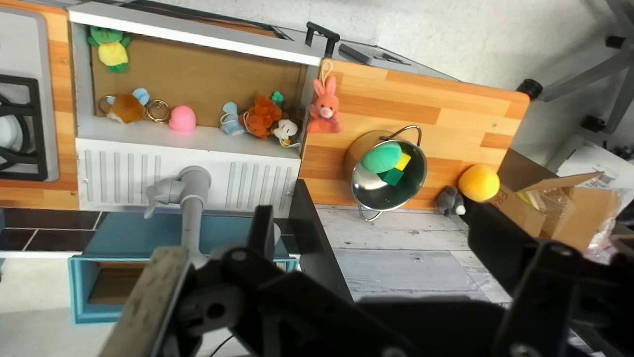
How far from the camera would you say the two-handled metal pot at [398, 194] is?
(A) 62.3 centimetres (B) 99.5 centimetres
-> (A)
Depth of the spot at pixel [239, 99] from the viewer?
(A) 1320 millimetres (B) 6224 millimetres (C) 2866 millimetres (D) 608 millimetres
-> (D)
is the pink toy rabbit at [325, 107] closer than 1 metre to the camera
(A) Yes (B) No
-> (A)
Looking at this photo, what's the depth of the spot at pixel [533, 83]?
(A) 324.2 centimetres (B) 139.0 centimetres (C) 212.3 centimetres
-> (B)
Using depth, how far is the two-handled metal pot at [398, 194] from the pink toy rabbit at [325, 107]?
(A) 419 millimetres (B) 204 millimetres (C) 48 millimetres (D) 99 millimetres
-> (B)
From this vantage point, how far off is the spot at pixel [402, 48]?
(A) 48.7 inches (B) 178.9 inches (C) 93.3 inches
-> (A)
